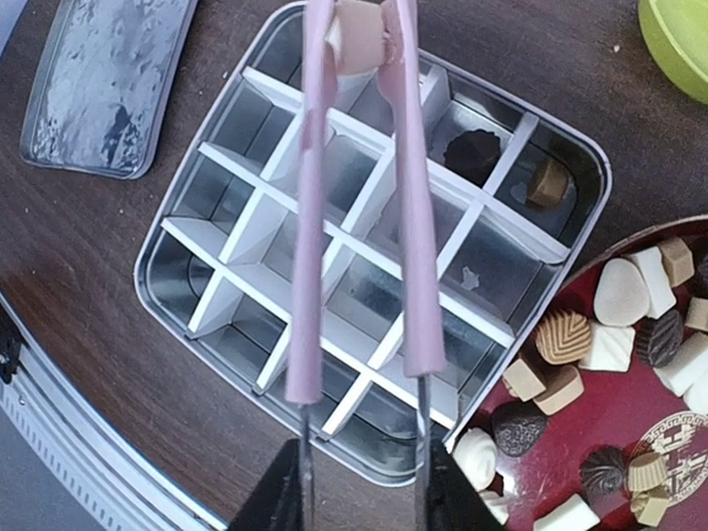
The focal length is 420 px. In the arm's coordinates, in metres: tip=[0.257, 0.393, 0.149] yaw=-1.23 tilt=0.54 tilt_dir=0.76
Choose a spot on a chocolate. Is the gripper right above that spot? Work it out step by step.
Chocolate: pixel (518, 423)
Spot straight below the gripper: (422, 350)
Error right in the picture ≈ 0.052 m
Error up in the picture ≈ -0.038 m
Picture right, in the arm's axes = (cos(yaw), sin(yaw)) = (cos(-1.23), sin(-1.23)) = (0.334, -0.942)
Picture up, in the arm's axes = (-sin(yaw), cos(yaw)) = (0.942, 0.334)
Move = error right · picture right + error up · picture up = 0.052 · (0.334, -0.942) + (-0.038) · (0.942, 0.334) = (-0.018, -0.062) m
New position = tip + move = (0.257, 0.393) + (-0.018, -0.062) = (0.239, 0.331) m
Length of the move = √((-0.018)² + (-0.062)²) = 0.065 m
Lined up (within 0.02 m)? 0.065 ≥ 0.02, so no
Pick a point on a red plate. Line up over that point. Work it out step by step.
Red plate: pixel (622, 408)
Spot straight below the gripper: (422, 350)
Error right in the picture ≈ 0.118 m
Error up in the picture ≈ -0.041 m
Picture right, in the arm's axes = (cos(yaw), sin(yaw)) = (cos(-1.23), sin(-1.23)) = (0.334, -0.942)
Picture up, in the arm's axes = (-sin(yaw), cos(yaw)) = (0.942, 0.334)
Move = error right · picture right + error up · picture up = 0.118 · (0.334, -0.942) + (-0.041) · (0.942, 0.334) = (0.001, -0.125) m
New position = tip + move = (0.257, 0.393) + (0.001, -0.125) = (0.258, 0.268) m
Length of the move = √(0.001² + (-0.125)²) = 0.125 m
Lined up before the move (within 0.02 m)? 0.125 ≥ 0.02, so no
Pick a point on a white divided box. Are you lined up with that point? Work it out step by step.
White divided box: pixel (186, 280)
Spot straight below the gripper: (422, 350)
Error right in the picture ≈ -0.134 m
Error up in the picture ≈ 0.040 m
Picture right, in the arm's axes = (cos(yaw), sin(yaw)) = (cos(-1.23), sin(-1.23)) = (0.334, -0.942)
Picture up, in the arm's axes = (-sin(yaw), cos(yaw)) = (0.942, 0.334)
Move = error right · picture right + error up · picture up = -0.134 · (0.334, -0.942) + 0.040 · (0.942, 0.334) = (-0.007, 0.140) m
New position = tip + move = (0.257, 0.393) + (-0.007, 0.140) = (0.250, 0.533) m
Length of the move = √((-0.007)² + 0.140²) = 0.140 m
Lined up (within 0.02 m)? 0.140 ≥ 0.02, so no
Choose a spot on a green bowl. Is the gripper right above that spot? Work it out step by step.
Green bowl: pixel (690, 10)
Spot straight below the gripper: (422, 350)
Error right in the picture ≈ 0.186 m
Error up in the picture ≈ 0.195 m
Picture right, in the arm's axes = (cos(yaw), sin(yaw)) = (cos(-1.23), sin(-1.23)) = (0.334, -0.942)
Picture up, in the arm's axes = (-sin(yaw), cos(yaw)) = (0.942, 0.334)
Move = error right · picture right + error up · picture up = 0.186 · (0.334, -0.942) + 0.195 · (0.942, 0.334) = (0.246, -0.110) m
New position = tip + move = (0.257, 0.393) + (0.246, -0.110) = (0.503, 0.283) m
Length of the move = √(0.246² + (-0.110)²) = 0.269 m
Lined up (within 0.02 m)? 0.269 ≥ 0.02, so no
